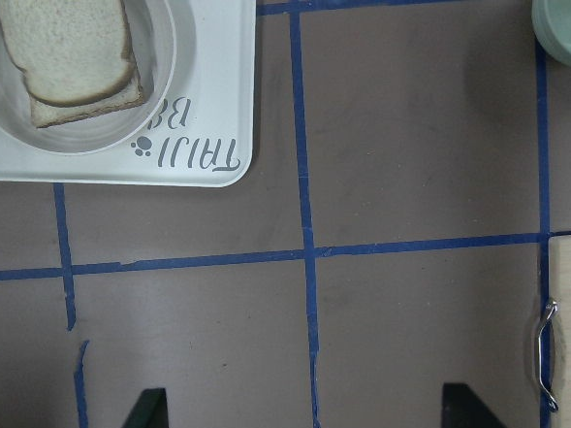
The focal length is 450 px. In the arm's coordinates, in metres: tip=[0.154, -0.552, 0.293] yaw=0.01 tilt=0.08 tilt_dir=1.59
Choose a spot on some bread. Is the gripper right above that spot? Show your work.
Bread: pixel (69, 46)
Where the gripper would land: (282, 282)
Offset right in the picture ~ -0.183 m
Offset up in the picture ~ 0.221 m
Picture right, in the arm's axes = (cos(yaw), sin(yaw)) = (cos(0.01), sin(0.01)) = (1.000, 0.010)
Picture up, in the arm's axes = (-sin(yaw), cos(yaw)) = (-0.010, 1.000)
Move = offset right * picture right + offset up * picture up = -0.183 * (1.000, 0.010) + 0.221 * (-0.010, 1.000) = (-0.185, 0.219) m
Goal = tip + move = (0.154, -0.552) + (-0.185, 0.219) = (-0.031, -0.333) m
Distance to move = sqrt((-0.185)**2 + 0.219**2) = 0.287 m
Lined up (within 0.02 m)? 0.287 >= 0.02, so no
